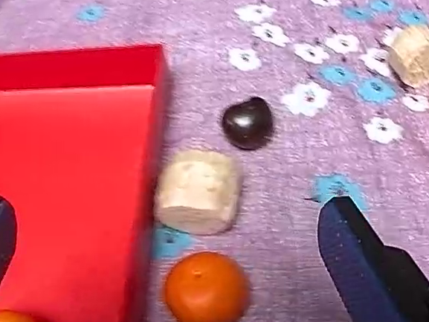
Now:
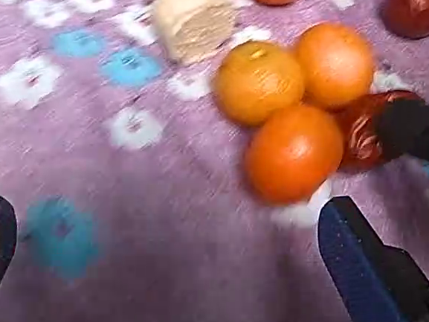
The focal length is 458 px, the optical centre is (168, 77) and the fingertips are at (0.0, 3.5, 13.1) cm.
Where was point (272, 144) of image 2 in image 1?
out of view
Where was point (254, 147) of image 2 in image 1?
out of view
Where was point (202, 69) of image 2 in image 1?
[424, 91]
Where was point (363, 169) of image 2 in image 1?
out of view
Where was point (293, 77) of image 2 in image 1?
out of view
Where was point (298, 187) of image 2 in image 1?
out of view
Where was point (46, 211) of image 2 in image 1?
[328, 182]
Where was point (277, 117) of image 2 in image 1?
out of view
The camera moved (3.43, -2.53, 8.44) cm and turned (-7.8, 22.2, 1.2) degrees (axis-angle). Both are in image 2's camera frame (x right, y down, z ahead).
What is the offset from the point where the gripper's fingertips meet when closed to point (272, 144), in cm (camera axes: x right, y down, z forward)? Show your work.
In image 1: out of view, so can't triangulate
Depth ≈ 13.8 cm
Right of the camera = (x - centre x) · depth / focal length = (272 - 168) · 13.8 / 458 = 3.1 cm
Down from the camera = (y - centre y) · depth / focal length = (144 - 77) · 13.8 / 458 = 2.0 cm
Offset = (right, down, depth) - fingertips = (3.1, 2.0, 13.8) - (0.0, 3.5, 13.1) = (3.1, -1.5, 0.7) cm
Would the fingertips close on that exact spot? maybe
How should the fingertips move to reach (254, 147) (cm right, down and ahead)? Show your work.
In image 1: out of view, so can't triangulate
Depth ≈ 14.3 cm
Right of the camera = (x - centre x) · depth / focal length = (254 - 168) · 14.3 / 458 = 2.7 cm
Down from the camera = (y - centre y) · depth / focal length = (147 - 77) · 14.3 / 458 = 2.2 cm
Offset = (right, down, depth) - fingertips = (2.7, 2.2, 14.3) - (0.0, 3.5, 13.1) = (2.7, -1.3, 1.2) cm
Would the fingertips close on that exact spot? maybe
